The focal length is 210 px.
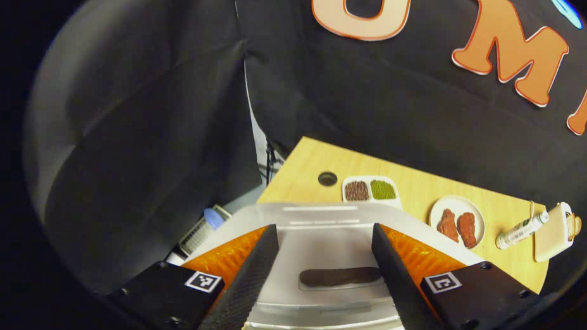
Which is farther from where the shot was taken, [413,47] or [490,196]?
[490,196]

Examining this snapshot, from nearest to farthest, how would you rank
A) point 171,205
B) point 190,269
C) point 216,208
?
1. point 190,269
2. point 171,205
3. point 216,208

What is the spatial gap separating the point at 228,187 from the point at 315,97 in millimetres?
696

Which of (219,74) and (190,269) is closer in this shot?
(190,269)

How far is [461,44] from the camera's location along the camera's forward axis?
0.881ft

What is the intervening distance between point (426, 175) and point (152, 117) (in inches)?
34.98

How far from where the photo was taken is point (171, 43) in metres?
0.402

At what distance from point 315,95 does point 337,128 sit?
16.5 cm

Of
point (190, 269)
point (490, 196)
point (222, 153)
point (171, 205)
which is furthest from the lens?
point (222, 153)

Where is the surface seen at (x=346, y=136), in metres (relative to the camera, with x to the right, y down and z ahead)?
(0.201, -0.123, 0.736)

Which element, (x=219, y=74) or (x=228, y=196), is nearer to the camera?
(x=219, y=74)

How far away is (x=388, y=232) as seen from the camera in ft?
0.426

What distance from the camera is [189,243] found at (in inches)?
39.62

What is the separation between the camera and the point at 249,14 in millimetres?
524

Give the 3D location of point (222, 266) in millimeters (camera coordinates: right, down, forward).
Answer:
(-41, 64, 95)

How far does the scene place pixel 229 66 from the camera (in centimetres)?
65.5

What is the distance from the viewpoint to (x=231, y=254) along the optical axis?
11.0 cm

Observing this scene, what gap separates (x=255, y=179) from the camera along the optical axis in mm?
1277

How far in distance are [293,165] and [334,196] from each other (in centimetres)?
16.5

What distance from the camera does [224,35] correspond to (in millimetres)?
548

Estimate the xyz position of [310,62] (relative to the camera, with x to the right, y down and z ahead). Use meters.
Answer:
(0.046, -0.386, 0.596)

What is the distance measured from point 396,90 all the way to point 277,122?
58.9 cm

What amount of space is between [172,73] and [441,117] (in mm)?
809
